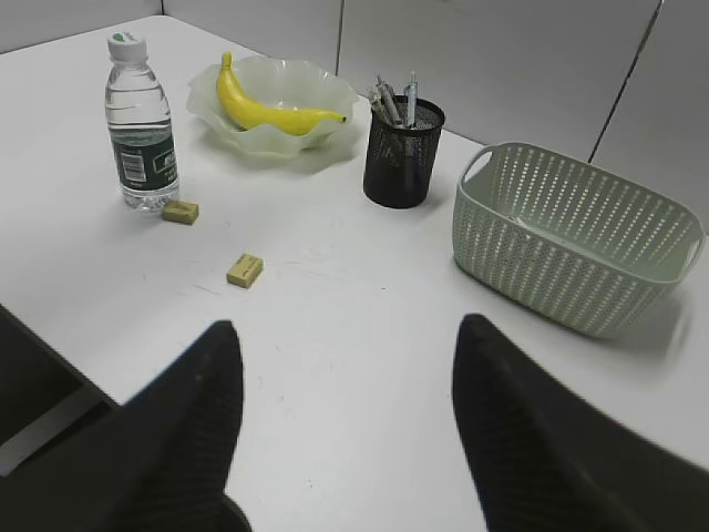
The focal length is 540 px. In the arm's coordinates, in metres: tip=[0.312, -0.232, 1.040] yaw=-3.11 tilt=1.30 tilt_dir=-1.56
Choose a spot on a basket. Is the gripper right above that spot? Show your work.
Basket: at (596, 268)
Going straight down, the gripper lands: below the image
Offset right in the image ~ 0.214 m
Offset up in the image ~ 0.243 m
Image right, in the arm's axes = (cos(yaw), sin(yaw)) = (cos(-3.11), sin(-3.11)) = (-1.000, -0.032)
Image up, in the arm's axes = (-sin(yaw), cos(yaw)) = (0.032, -1.000)
Move = offset right * image right + offset up * image up = 0.214 * (-1.000, -0.032) + 0.243 * (0.032, -1.000) = (-0.206, -0.250) m
Target = tip + move = (0.312, -0.232) + (-0.206, -0.250) = (0.106, -0.482) m
Length of the move = sqrt((-0.206)**2 + (-0.250)**2) = 0.324 m
Lined up (within 0.02 m)? 0.324 >= 0.02, so no
